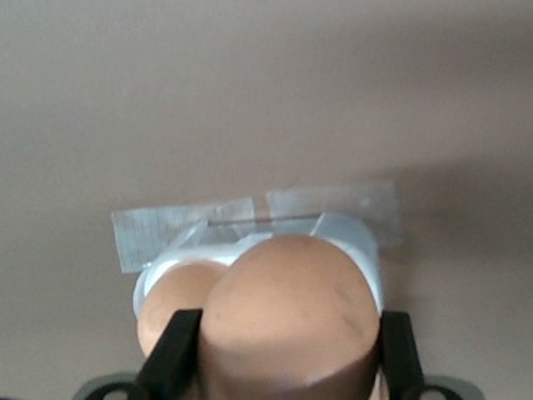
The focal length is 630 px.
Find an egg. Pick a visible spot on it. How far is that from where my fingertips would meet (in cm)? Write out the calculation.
Where the fingertips would meet: pixel (294, 347), depth ≈ 16.4 cm
Egg: pixel (290, 319), depth ≈ 13.8 cm
Forward = object depth - fingertip depth = 13.8 - 16.4 = -2.6 cm
Right of the fingertips ≈ 0.1 cm
Down from the fingertips ≈ -1.5 cm
Total distance = √(forward² + right² + down²) = √((-2.6)² + 0.1² + (-1.5)²) = 3.0 cm
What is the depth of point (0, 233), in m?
0.294
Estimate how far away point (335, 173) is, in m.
0.271
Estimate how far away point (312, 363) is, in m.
0.134
